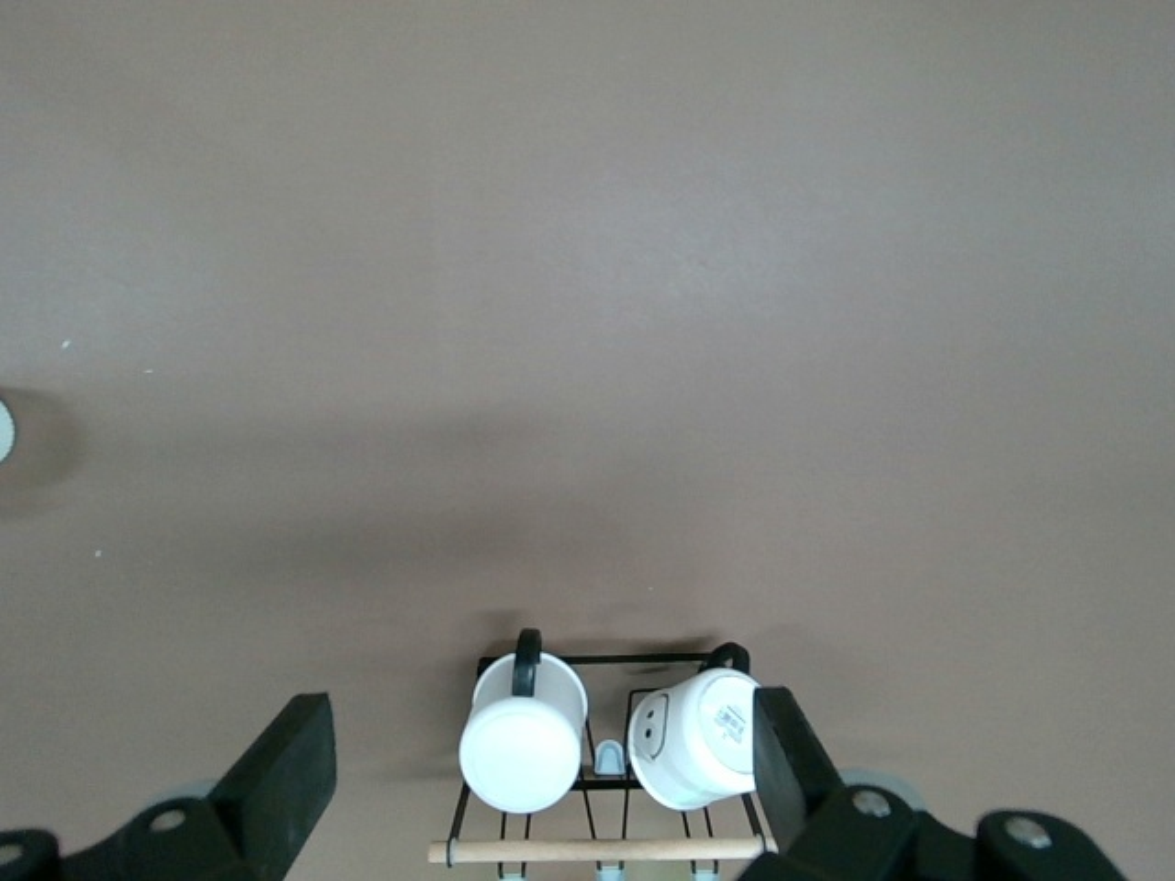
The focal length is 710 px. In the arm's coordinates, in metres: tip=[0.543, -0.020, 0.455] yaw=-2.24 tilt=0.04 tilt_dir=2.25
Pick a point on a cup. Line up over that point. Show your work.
Cup: at (520, 751)
Where the gripper would land: (578, 432)
Offset right in the image: about -0.042 m
Offset up in the image: about -0.204 m
Image right, in the arm's axes = (cos(yaw), sin(yaw)) = (cos(-2.24), sin(-2.24)) = (-0.620, -0.784)
Image up, in the arm's axes = (-sin(yaw), cos(yaw)) = (0.784, -0.620)
Move = offset right * image right + offset up * image up = -0.042 * (-0.620, -0.784) + (-0.204) * (0.784, -0.620) = (-0.134, 0.159) m
New position = tip + move = (0.543, -0.020) + (-0.134, 0.159) = (0.409, 0.139) m
Length of the move = sqrt((-0.134)^2 + 0.159^2) = 0.208 m
Lined up before moving (within 0.02 m)? 0.208 >= 0.02, so no
